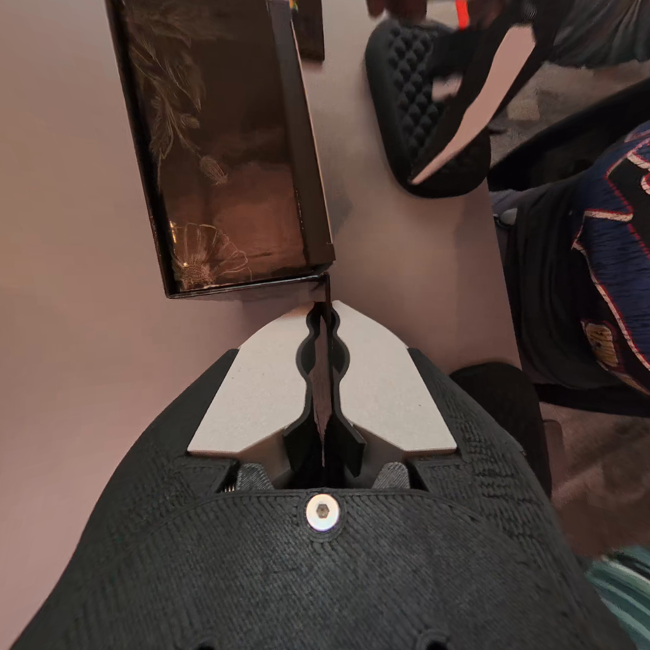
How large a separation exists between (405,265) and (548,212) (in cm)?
20.1

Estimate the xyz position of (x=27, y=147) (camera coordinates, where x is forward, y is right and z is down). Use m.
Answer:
(0.197, -0.215, -0.128)

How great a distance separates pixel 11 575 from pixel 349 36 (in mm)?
527

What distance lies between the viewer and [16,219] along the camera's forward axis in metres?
0.193

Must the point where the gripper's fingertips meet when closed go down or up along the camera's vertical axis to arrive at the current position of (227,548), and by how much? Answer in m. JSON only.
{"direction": "down", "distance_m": 0.047}

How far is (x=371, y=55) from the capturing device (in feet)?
0.897

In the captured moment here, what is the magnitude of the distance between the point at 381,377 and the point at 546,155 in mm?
578

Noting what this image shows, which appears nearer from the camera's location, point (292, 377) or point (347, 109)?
point (292, 377)

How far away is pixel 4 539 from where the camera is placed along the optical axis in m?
0.181

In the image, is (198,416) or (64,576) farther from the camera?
(198,416)

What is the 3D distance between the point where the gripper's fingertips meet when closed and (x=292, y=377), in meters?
0.066

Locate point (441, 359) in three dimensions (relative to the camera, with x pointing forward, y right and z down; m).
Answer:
(0.289, 0.123, 0.036)

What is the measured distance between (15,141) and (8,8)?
0.098 m

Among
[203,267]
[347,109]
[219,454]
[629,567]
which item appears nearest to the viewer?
[219,454]

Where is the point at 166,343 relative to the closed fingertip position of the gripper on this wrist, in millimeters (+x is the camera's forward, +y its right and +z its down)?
(73, -125, 24)

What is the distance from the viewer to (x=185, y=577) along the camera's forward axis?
1.65 inches

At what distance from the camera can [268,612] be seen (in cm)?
3.9

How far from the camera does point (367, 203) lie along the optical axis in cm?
27.5

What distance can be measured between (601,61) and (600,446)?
69.73 inches

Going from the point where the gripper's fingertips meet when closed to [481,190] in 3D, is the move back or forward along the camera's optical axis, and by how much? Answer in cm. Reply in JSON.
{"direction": "forward", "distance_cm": 17.5}

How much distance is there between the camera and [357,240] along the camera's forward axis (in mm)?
270

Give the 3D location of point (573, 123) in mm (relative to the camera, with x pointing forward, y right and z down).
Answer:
(396, 362, -293)

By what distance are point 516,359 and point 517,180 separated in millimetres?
362

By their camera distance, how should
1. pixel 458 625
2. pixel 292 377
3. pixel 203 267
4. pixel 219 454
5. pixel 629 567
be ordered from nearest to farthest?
pixel 458 625, pixel 219 454, pixel 292 377, pixel 203 267, pixel 629 567

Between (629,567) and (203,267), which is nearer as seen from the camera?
(203,267)

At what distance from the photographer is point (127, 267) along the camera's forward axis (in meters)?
0.212

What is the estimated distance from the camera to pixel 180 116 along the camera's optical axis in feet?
0.334
